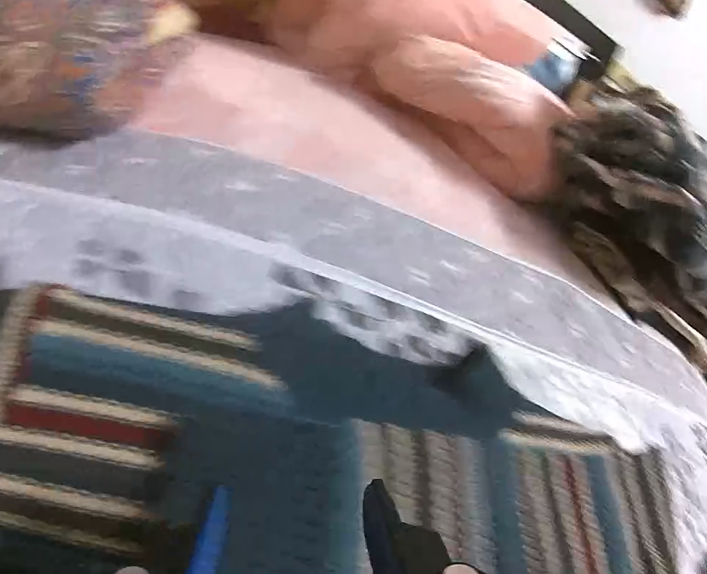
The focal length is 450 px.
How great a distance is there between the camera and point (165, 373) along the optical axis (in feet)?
0.645

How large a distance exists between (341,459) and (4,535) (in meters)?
0.154

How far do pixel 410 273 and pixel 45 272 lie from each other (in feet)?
0.927

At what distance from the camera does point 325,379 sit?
0.778 ft

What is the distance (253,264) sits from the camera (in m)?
0.301

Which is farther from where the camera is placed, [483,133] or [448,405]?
[483,133]

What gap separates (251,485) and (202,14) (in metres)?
1.031

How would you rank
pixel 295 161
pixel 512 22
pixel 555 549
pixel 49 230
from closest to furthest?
pixel 555 549, pixel 49 230, pixel 295 161, pixel 512 22

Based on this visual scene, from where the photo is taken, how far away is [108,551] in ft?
0.419

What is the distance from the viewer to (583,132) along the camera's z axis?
631mm

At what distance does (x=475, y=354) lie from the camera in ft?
0.957

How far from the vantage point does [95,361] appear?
18.4cm

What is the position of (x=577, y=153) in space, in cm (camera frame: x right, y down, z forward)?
(35.1, -22.2, 62.1)

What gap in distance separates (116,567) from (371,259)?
0.297 metres

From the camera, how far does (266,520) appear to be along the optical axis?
16.6 cm

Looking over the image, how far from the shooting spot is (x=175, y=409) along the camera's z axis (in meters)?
0.186

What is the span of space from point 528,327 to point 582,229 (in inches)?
15.36

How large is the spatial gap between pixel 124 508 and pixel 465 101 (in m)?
0.724

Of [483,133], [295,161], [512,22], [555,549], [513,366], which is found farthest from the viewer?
[512,22]

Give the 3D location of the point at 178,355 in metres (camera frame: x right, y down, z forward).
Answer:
(-0.086, 0.032, 0.207)

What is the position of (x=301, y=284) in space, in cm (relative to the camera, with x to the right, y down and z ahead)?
(-3.6, -0.2, 30.7)

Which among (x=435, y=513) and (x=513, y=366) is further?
(x=513, y=366)

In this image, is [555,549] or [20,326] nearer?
[20,326]
